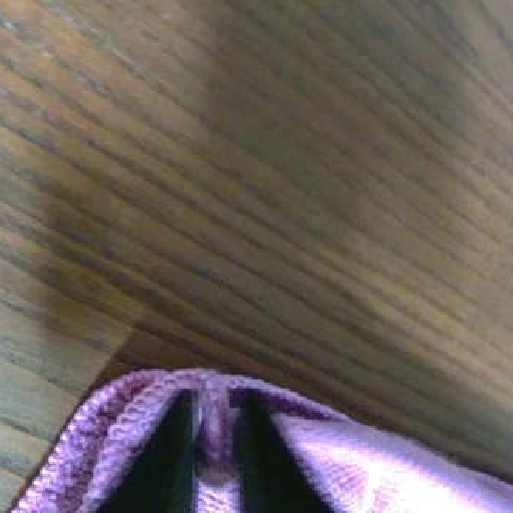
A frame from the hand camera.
Which direction along each gripper axis, and how far, to get the fingertips on the cloth located at x=371, y=472? Answer: right 4.8 cm; down 5.5 cm; forward 3.1 cm
